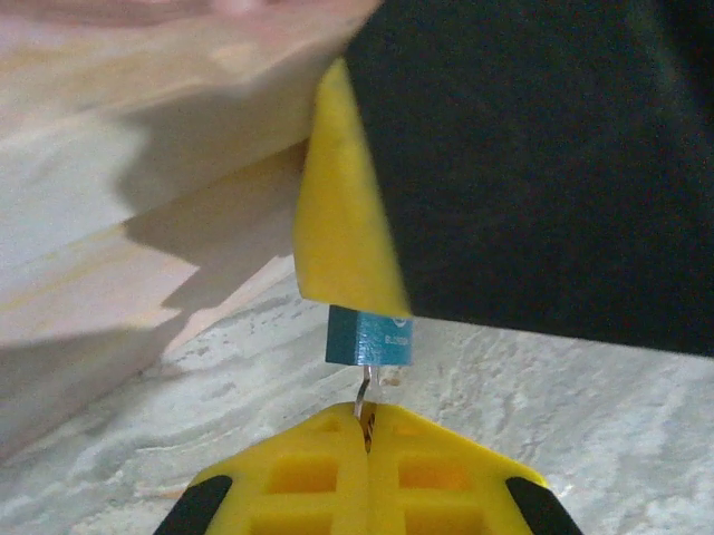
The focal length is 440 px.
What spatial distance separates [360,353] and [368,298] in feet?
0.078

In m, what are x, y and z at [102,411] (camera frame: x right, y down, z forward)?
(-0.065, 0.036, 0.107)

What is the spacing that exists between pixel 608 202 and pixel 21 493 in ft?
0.419

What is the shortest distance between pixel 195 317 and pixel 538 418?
0.344 ft

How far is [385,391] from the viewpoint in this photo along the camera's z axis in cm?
12.6

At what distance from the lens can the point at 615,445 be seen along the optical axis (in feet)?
0.446

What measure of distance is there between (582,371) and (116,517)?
0.458ft

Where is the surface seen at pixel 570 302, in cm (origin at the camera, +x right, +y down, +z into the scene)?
(2.2, 0.4, 4.5)

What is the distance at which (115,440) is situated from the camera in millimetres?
106

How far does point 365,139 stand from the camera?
6.0cm

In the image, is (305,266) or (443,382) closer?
(305,266)

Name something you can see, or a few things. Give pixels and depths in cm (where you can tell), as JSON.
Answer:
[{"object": "key", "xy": [364, 390]}, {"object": "padlock", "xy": [369, 338], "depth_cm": 8.3}, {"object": "counter", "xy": [580, 412], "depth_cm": 13.8}]

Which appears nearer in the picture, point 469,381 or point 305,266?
point 305,266

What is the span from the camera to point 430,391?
130 millimetres

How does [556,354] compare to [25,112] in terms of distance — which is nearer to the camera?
[25,112]

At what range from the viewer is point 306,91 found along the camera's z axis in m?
0.066

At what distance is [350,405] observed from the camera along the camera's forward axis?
0.089 m

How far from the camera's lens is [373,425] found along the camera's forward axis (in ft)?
0.262
